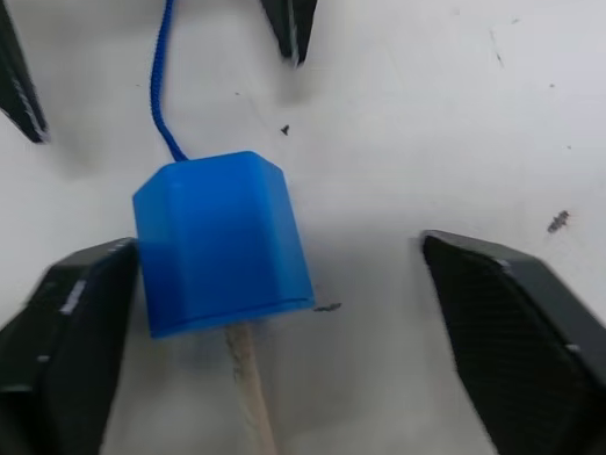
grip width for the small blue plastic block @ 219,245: 3.2 centimeters
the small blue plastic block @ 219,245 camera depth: 8.2 centimeters
